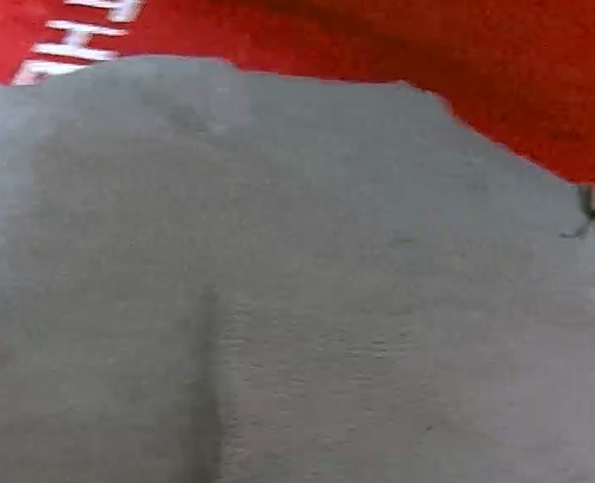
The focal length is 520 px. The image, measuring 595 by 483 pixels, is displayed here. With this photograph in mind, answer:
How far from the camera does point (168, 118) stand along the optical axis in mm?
201

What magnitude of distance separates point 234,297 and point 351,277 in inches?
1.90

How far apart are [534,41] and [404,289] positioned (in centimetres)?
16.5

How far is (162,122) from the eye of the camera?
0.199 metres

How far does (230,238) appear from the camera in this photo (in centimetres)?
18.4

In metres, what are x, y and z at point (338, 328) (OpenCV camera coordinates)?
(0.014, 0.030, 0.183)

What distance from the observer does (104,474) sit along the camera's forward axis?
0.132 metres

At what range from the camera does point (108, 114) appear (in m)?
0.191

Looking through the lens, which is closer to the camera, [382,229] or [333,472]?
[333,472]

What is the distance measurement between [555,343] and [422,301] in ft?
0.274

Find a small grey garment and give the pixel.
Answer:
(295, 329)

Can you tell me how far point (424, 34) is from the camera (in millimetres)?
265

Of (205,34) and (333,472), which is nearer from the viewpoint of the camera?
(333,472)

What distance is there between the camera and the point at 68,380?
0.142 meters

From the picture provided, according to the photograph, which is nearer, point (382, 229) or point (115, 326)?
point (115, 326)

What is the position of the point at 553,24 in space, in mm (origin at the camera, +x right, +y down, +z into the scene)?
(135, -121, 235)

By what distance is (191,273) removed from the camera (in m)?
0.171
